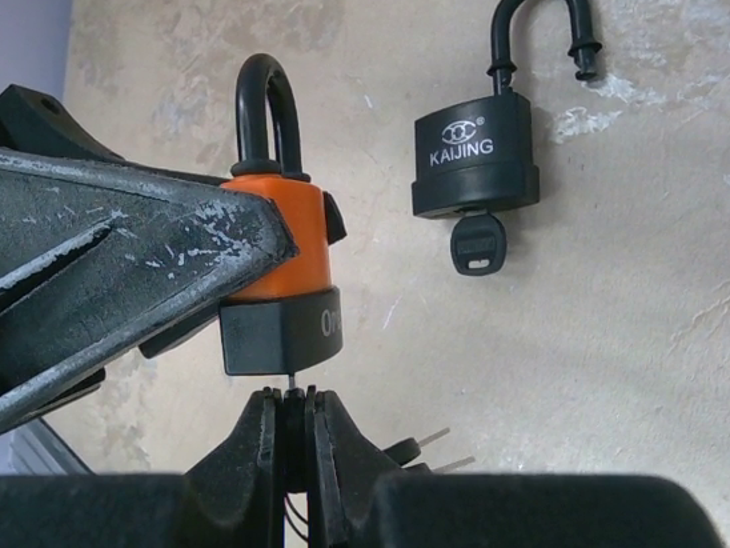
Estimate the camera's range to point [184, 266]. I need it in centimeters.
11.2cm
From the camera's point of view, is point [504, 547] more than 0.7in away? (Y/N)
Y
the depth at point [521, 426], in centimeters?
27.9cm
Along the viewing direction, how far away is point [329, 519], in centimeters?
4.1cm
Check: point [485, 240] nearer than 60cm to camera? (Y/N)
Y
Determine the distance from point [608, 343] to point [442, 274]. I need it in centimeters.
8.5cm
